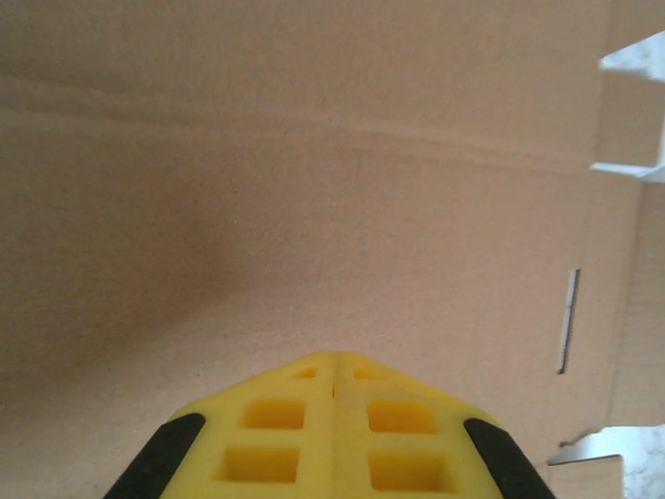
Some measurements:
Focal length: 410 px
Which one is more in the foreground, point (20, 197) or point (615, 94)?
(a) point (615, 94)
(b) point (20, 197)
(b) point (20, 197)
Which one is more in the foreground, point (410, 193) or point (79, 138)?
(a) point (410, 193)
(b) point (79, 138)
(b) point (79, 138)
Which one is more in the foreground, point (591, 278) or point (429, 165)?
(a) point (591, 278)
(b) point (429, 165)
(b) point (429, 165)
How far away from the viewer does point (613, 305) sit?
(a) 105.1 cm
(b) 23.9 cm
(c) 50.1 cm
(b) 23.9 cm
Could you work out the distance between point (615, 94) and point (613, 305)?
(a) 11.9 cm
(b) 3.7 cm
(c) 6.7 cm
(a) 11.9 cm
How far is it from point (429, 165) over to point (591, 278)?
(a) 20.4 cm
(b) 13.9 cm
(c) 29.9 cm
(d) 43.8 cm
(b) 13.9 cm
